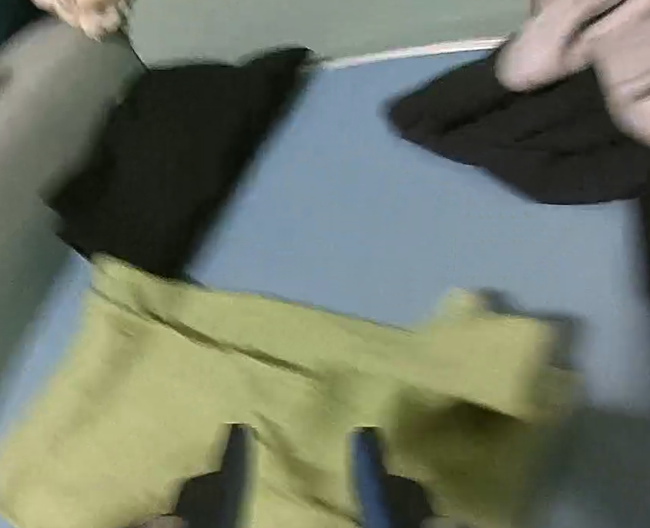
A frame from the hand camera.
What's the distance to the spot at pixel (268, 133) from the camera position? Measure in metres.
0.44 m

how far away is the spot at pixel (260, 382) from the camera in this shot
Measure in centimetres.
27 cm

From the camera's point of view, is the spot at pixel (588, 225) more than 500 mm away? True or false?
False

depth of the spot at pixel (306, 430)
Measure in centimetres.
24 cm

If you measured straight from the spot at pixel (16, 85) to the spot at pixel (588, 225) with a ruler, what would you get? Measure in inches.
21 in

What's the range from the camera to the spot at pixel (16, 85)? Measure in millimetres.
413 mm

